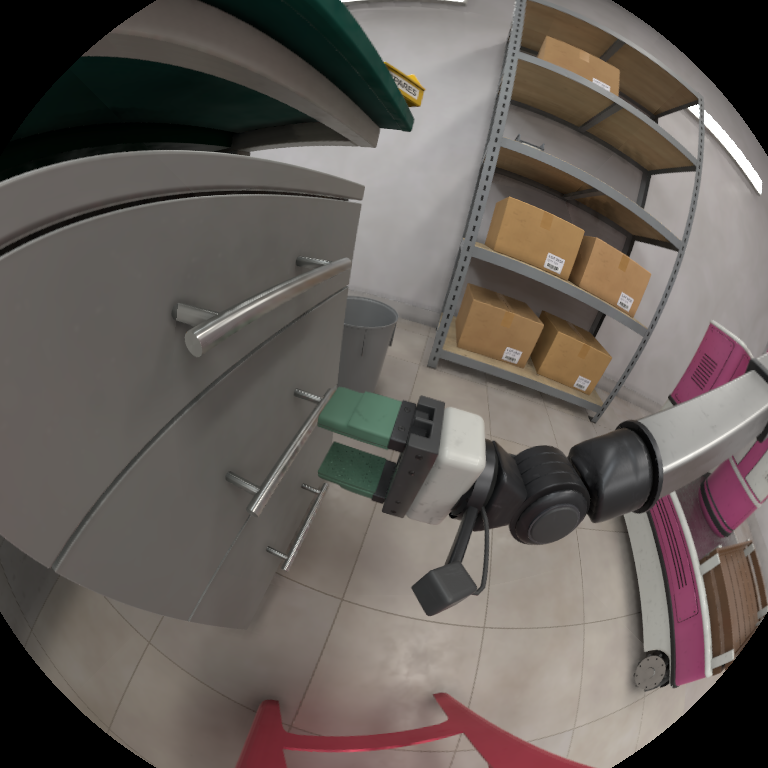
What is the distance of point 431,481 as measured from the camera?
0.172 m

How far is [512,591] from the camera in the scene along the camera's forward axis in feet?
1.411

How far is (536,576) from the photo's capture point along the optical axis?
458 mm

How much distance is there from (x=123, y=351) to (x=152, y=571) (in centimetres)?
15.2

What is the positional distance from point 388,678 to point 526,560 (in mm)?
419

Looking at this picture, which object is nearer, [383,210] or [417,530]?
[417,530]

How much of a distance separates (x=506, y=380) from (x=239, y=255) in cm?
121.2

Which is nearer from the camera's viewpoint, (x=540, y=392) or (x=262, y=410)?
(x=262, y=410)

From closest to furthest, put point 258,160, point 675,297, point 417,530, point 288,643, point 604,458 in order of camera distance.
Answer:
point 258,160 → point 604,458 → point 288,643 → point 417,530 → point 675,297

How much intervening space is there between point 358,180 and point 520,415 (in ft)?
4.456

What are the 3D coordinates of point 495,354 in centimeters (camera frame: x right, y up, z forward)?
(46.8, 12.4, 106.0)

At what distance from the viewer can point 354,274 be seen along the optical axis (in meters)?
1.416

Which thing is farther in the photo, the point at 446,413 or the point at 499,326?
the point at 499,326

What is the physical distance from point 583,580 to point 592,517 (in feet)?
2.003

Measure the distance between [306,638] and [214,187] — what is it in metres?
0.603

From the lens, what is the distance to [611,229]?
86.6 cm

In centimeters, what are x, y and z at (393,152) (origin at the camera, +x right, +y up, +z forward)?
(4.7, 114.6, 98.5)

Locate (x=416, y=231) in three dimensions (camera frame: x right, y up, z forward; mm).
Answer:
(164, 770, 1204)

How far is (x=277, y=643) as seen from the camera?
0.291 metres

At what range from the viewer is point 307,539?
482 millimetres

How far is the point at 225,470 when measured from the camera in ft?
0.626

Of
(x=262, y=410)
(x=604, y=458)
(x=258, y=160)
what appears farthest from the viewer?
(x=262, y=410)

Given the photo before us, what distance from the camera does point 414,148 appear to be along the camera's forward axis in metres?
0.952
